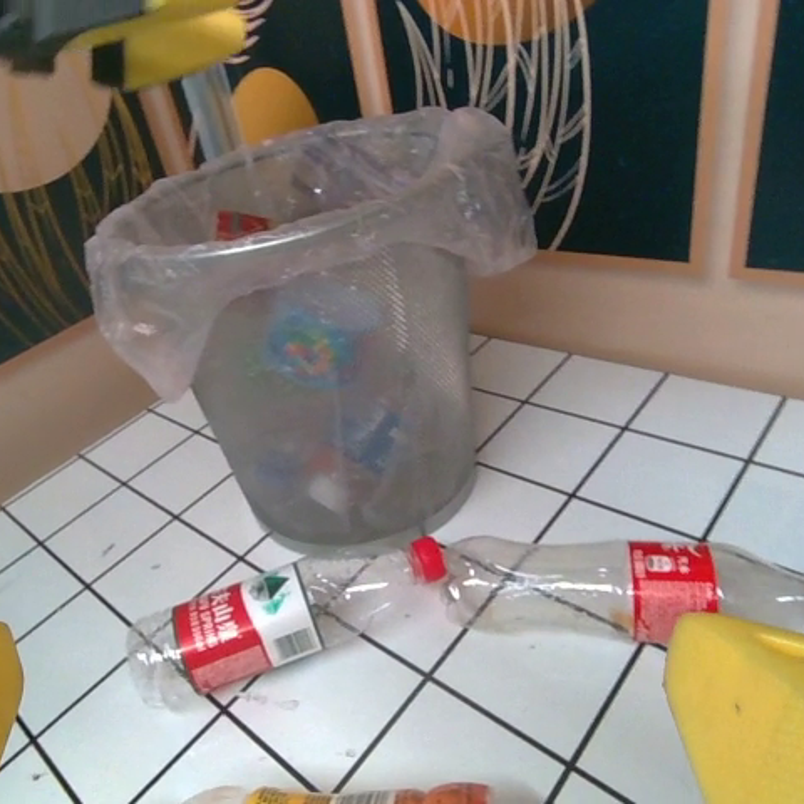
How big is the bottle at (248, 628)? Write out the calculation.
Actual span ~ 22.5 cm
Edges: (133, 674), (443, 552)
Span in the image = sqrt((443 - 133)**2 + (674 - 552)**2) = 333 px
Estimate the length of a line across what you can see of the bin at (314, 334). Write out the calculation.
Actual span ~ 35.6 cm
Edges: (276, 141), (401, 540)
Span in the image = sqrt((401 - 276)**2 + (540 - 141)**2) = 418 px
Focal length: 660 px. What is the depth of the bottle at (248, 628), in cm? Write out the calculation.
Distance from the camera = focal length * actual span / span in the image = 660 * 22.5 / 333 = 44.6 cm
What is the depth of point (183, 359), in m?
0.428
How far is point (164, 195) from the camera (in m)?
0.535
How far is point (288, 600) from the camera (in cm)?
43.9
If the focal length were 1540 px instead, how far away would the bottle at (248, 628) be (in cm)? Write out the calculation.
Distance from the camera = focal length * actual span / span in the image = 1540 * 22.5 / 333 = 104.1 cm
